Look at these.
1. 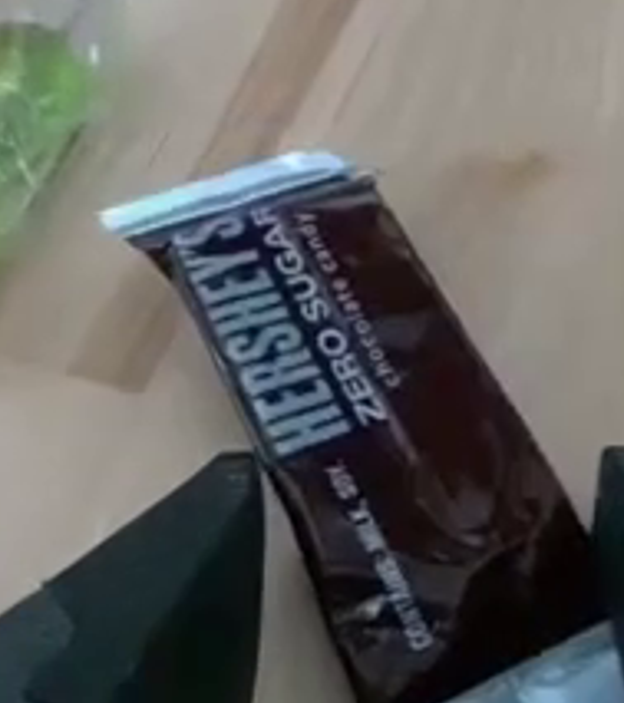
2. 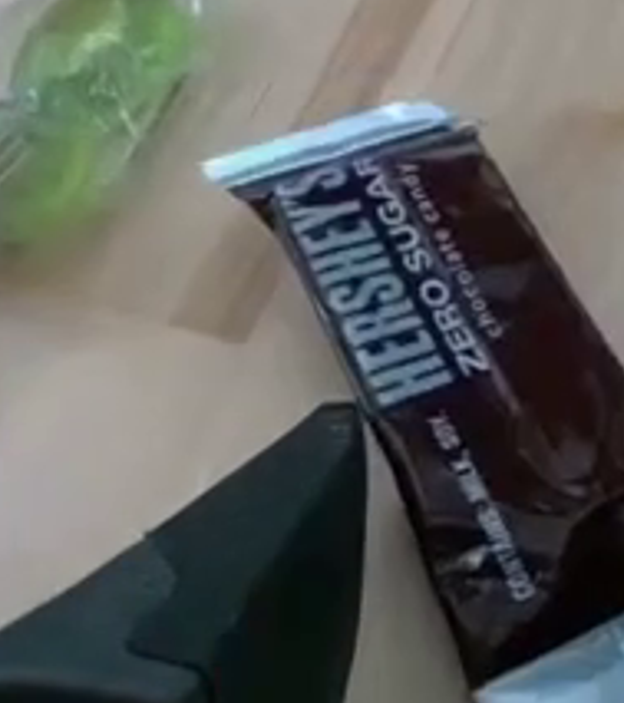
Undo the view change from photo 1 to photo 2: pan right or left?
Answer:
right
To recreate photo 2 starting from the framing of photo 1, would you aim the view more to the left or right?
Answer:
left
